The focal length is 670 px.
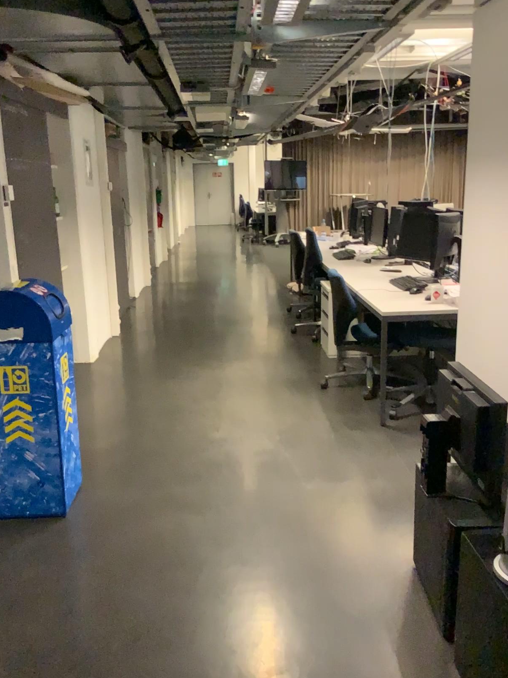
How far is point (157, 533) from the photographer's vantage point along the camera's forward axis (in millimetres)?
2989

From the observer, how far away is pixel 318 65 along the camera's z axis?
388 centimetres

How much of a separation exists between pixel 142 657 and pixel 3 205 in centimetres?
214

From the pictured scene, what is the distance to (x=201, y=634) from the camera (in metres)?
2.32

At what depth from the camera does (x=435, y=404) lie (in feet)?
8.14

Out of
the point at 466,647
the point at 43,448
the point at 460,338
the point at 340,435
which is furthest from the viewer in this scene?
the point at 340,435

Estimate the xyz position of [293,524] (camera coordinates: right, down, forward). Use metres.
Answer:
(0.18, 0.84, 3.06)

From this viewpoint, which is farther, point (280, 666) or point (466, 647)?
point (280, 666)

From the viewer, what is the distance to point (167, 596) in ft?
8.30

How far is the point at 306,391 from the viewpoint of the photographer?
4.91 metres

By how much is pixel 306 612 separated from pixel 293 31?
231 cm

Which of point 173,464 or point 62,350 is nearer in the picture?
point 62,350

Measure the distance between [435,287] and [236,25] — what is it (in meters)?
2.27

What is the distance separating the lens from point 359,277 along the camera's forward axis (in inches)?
189

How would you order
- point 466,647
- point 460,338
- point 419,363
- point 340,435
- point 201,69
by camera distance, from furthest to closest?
point 419,363
point 340,435
point 201,69
point 460,338
point 466,647

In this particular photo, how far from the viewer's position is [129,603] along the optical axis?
2495 millimetres

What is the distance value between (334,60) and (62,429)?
7.88 feet

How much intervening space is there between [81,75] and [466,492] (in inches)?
137

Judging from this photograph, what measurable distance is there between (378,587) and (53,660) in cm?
120

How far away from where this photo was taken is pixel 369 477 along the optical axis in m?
3.54

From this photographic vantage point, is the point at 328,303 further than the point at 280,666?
Yes

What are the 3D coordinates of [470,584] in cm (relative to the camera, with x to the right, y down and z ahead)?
(64, 73, 202)

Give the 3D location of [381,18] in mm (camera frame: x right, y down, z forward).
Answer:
(509, -1276, 2700)
